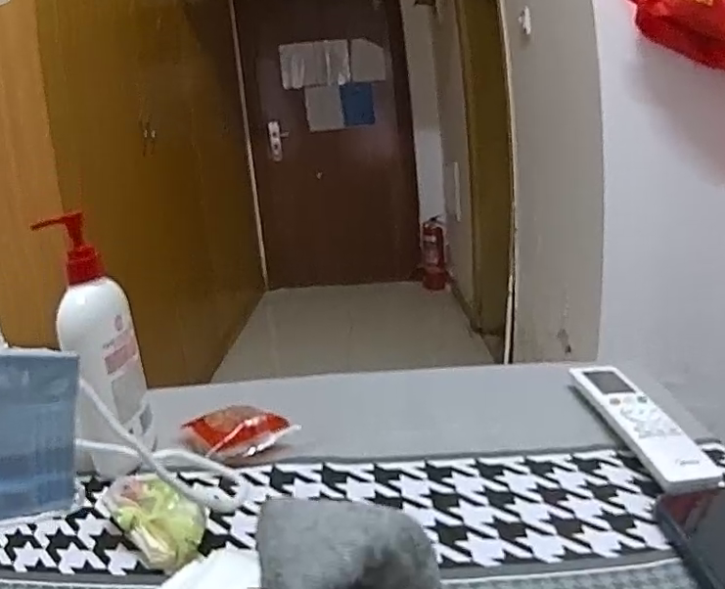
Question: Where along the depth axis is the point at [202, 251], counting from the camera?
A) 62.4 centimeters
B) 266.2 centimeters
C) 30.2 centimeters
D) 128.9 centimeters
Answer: B

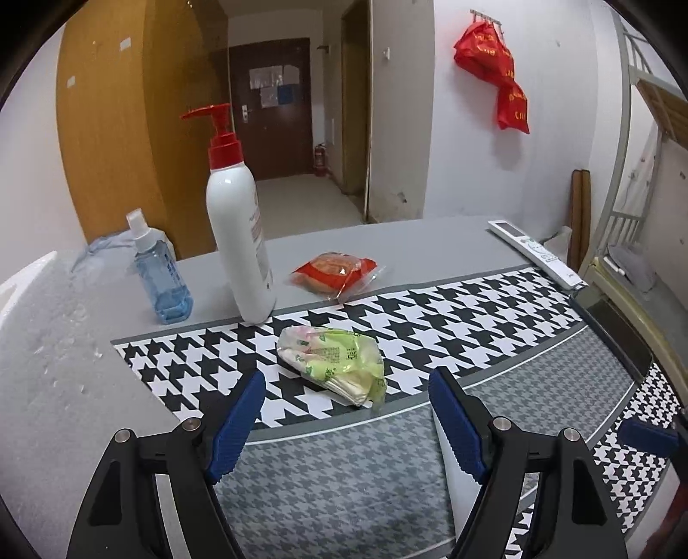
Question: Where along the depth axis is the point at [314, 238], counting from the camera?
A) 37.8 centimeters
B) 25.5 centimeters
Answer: A

